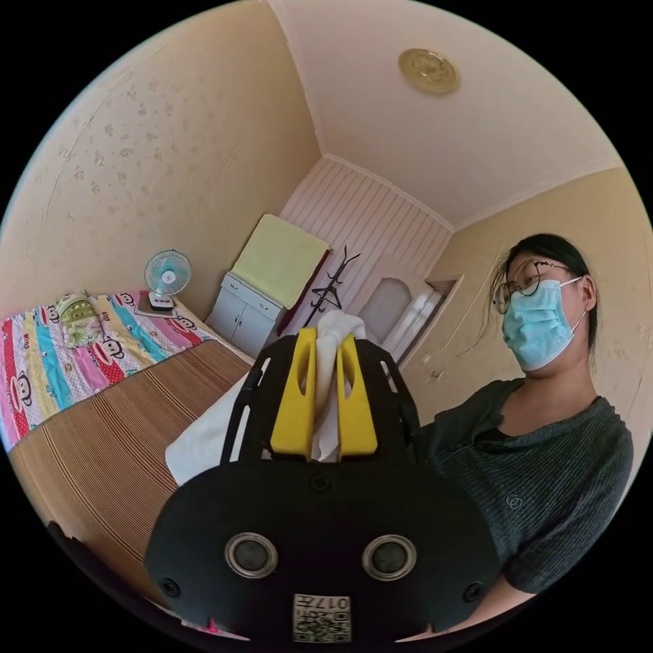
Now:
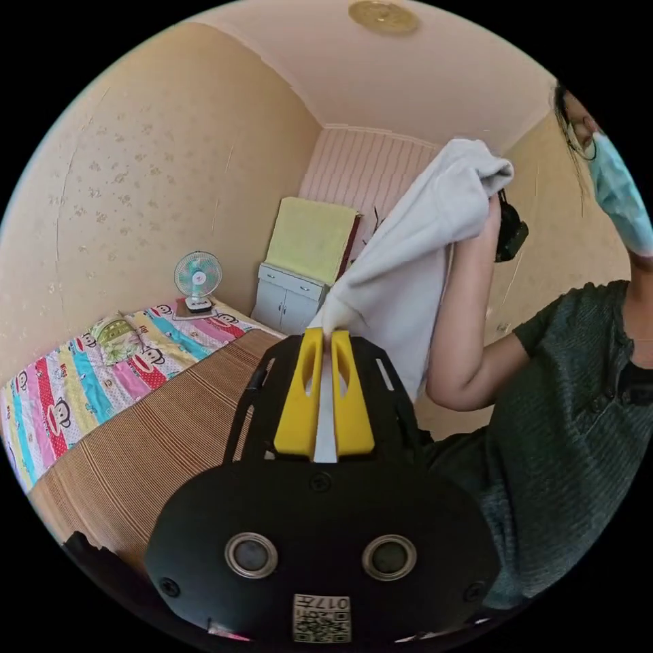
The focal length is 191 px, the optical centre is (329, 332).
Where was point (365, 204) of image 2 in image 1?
[337, 240]
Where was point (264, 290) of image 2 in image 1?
[225, 299]
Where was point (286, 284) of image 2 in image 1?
[246, 299]
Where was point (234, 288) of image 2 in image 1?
[195, 290]
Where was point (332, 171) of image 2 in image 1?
[317, 200]
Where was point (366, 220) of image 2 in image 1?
[334, 255]
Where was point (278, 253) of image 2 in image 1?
[246, 266]
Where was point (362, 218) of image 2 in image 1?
[331, 252]
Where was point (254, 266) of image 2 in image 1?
[219, 273]
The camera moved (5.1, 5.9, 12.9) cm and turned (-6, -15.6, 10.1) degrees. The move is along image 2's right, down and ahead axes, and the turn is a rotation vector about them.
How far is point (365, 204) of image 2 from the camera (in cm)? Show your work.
Match in image 1: (337, 240)
Lens distortion: too large to triangulate
Depth by eye ≈ 233.4 cm
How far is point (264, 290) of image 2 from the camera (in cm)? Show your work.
Match in image 1: (225, 299)
Lens distortion: too large to triangulate
Depth by eye ≈ 244.0 cm
